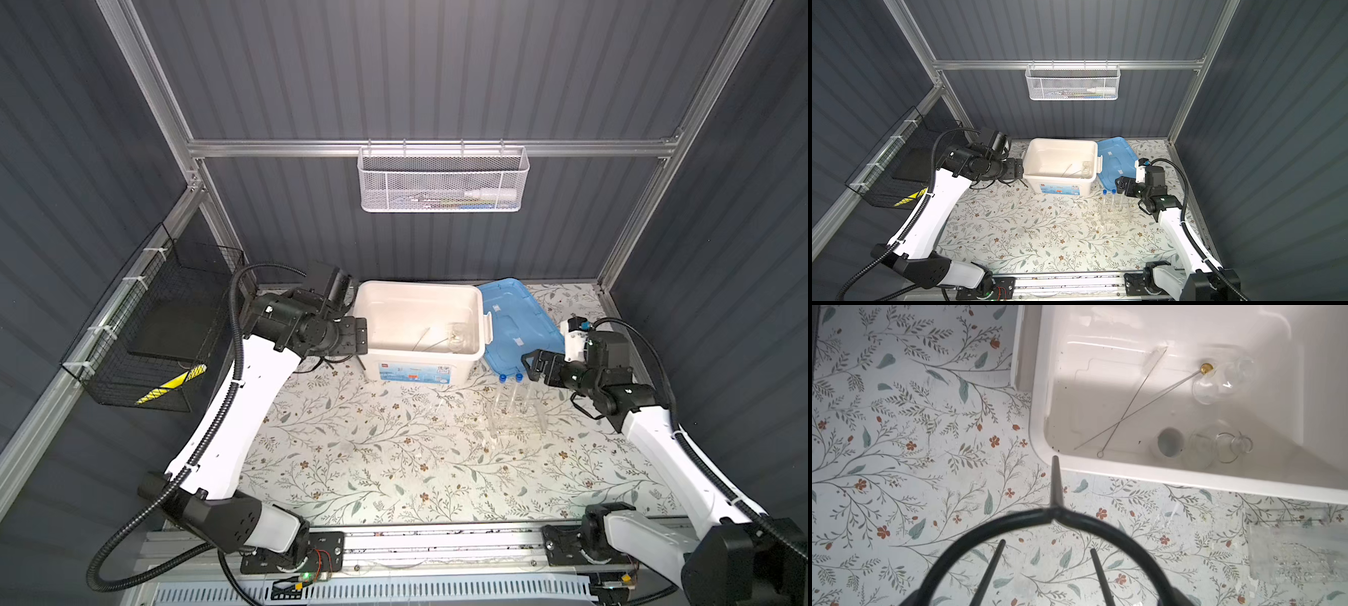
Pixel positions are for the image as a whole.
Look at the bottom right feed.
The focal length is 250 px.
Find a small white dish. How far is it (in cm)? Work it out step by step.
Location: (1169, 442)
Edges: (1158, 434), (1178, 455)
Span in the image = √((1178 − 1158)² + (455 − 434)²) = 29 px
Physical span ≈ 4.1 cm
Distance from the camera = focal length × physical span ÷ span in the image = 250 × 4.1 ÷ 29 = 35.3 cm
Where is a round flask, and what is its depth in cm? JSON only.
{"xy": [1222, 380], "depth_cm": 37.1}
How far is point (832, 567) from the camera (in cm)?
36.4
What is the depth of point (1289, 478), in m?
0.28
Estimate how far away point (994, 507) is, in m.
0.38
